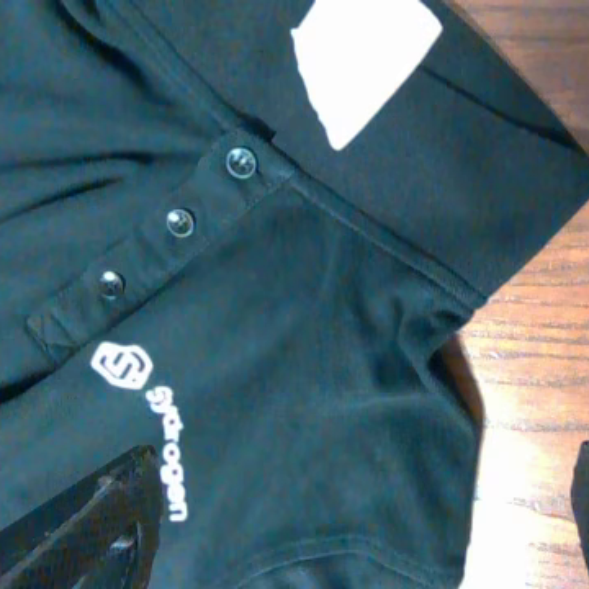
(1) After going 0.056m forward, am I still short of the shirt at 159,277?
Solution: yes
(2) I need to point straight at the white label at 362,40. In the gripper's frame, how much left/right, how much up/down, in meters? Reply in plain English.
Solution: In gripper coordinates, pointing the fingers straight at the white label at 362,40 calls for a shift of 0.001m left and 0.075m up.
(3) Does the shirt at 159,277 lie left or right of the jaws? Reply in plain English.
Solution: For alignment with the shirt at 159,277, the direction of travel is left.
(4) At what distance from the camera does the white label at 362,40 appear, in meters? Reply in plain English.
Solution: In this image, the depth of the white label at 362,40 is roughly 0.199m.
